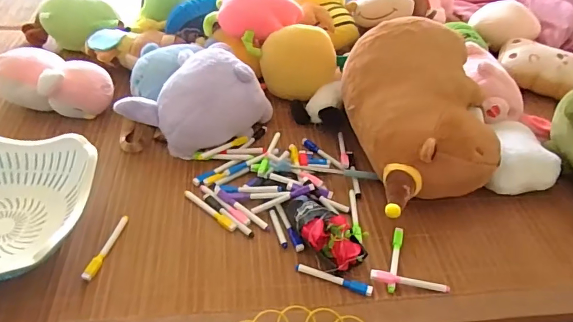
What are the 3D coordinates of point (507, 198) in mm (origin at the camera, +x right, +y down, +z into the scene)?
(381, 65, 745)

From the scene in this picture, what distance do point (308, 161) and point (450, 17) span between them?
804mm

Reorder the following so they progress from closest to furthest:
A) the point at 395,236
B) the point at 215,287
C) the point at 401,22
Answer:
the point at 215,287 < the point at 395,236 < the point at 401,22

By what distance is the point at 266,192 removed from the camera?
0.709 metres

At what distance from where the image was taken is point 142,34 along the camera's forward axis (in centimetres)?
94.6

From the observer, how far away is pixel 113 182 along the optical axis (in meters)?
0.733

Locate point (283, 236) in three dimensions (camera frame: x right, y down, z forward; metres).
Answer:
(-0.004, 0.117, 0.667)

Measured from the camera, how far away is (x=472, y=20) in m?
1.121

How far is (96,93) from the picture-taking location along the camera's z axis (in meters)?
0.816

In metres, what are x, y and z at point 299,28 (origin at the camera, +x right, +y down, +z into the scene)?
(0.025, -0.266, 0.864)

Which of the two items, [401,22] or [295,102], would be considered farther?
[295,102]

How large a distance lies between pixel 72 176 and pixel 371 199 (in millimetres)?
490

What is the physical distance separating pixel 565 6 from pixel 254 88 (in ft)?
2.943

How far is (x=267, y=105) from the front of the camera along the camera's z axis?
83.9 cm

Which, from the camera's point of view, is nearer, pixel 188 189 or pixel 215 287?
pixel 215 287

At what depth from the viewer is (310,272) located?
627 mm

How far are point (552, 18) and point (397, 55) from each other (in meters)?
0.641

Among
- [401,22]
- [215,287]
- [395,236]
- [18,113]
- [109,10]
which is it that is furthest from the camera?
[109,10]

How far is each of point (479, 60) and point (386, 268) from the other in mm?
490

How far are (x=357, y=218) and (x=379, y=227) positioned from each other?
0.037m

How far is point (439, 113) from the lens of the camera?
0.667 metres

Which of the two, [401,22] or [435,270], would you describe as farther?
[401,22]

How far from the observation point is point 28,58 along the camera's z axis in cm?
81.4
